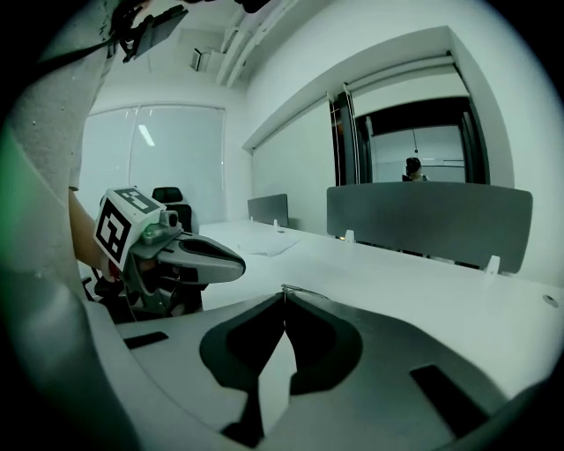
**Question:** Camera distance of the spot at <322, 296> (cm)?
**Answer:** 25.2 cm.

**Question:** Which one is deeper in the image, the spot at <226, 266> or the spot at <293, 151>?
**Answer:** The spot at <293, 151>.

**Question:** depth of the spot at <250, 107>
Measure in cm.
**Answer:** 139.2 cm.

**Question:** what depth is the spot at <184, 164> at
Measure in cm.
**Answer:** 132.9 cm.

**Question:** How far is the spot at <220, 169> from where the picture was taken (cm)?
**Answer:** 159.1 cm.

